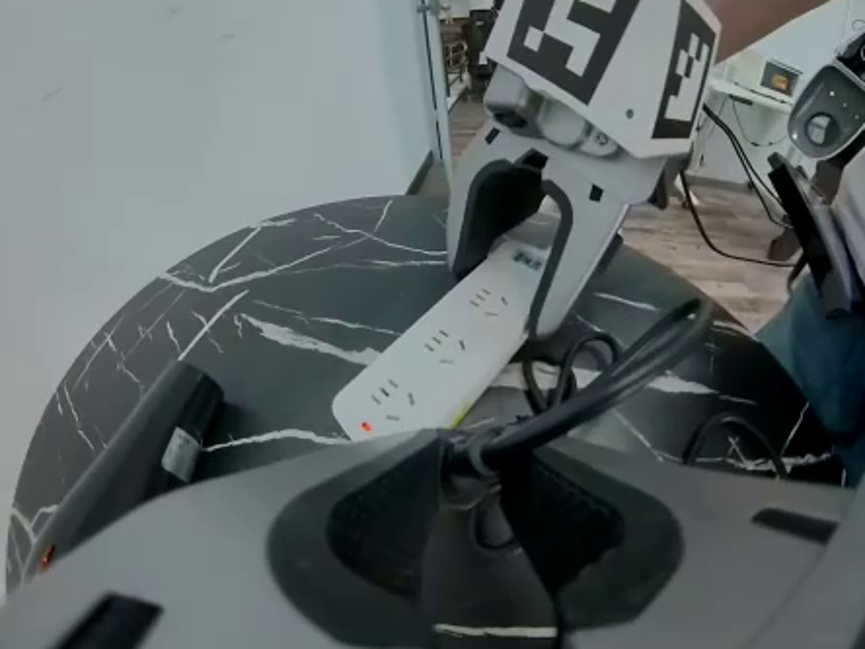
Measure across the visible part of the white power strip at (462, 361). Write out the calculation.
Physical size ≈ 5.6 cm
Edge pixels: (422, 317), (486, 386)
Size in pixels = √((486 - 422)² + (386 - 317)²) = 94 px
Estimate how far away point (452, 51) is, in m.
2.82
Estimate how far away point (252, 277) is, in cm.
26.0
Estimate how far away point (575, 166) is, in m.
0.13
